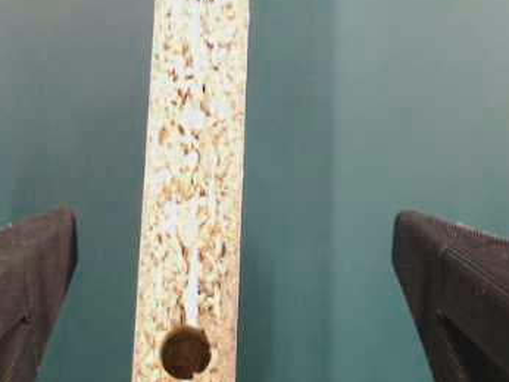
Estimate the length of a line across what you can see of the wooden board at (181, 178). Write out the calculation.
Real span ~ 1.5 cm
Opposite edges: (145, 177), (243, 180)
Span in the image = sqrt((243 - 145)**2 + (180 - 177)**2) = 98 px
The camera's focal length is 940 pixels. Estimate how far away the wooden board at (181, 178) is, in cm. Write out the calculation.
Depth = focal length * real span / span in the image = 940 * 1.5 / 98 = 14.4 cm
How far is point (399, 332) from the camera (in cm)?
18.6
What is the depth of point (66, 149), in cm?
19.3
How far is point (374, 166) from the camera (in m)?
0.193
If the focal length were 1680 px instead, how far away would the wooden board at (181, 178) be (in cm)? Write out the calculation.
Depth = focal length * real span / span in the image = 1680 * 1.5 / 98 = 25.7 cm
